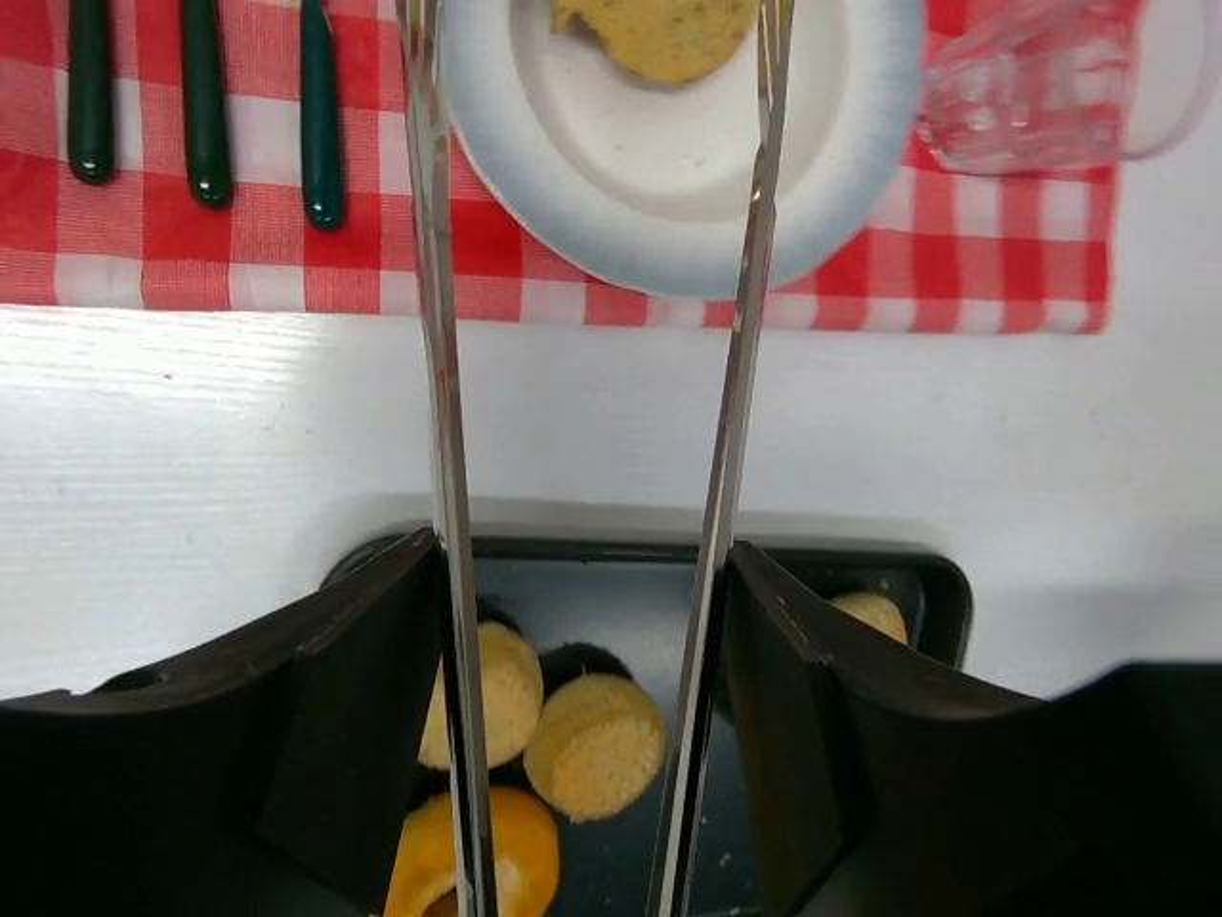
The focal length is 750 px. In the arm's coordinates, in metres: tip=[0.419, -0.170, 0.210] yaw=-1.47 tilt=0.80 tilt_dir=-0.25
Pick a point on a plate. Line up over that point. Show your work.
Plate: at (650, 211)
Spot straight below the gripper: (452, 444)
Offset right in the picture ≈ 0.076 m
Offset up in the picture ≈ 0.097 m
Picture right, in the arm's axes = (cos(yaw), sin(yaw)) = (cos(-1.47), sin(-1.47)) = (0.101, -0.995)
Picture up, in the arm's axes = (-sin(yaw), cos(yaw)) = (0.995, 0.101)
Move = offset right * picture right + offset up * picture up = 0.076 * (0.101, -0.995) + 0.097 * (0.995, 0.101) = (0.104, -0.066) m
Goal = tip + move = (0.419, -0.170) + (0.104, -0.066) = (0.523, -0.236) m
Distance to move = sqrt(0.104^2 + (-0.066)^2) = 0.123 m
Lined up to begin with (within 0.02 m)? 0.123 >= 0.02, so no
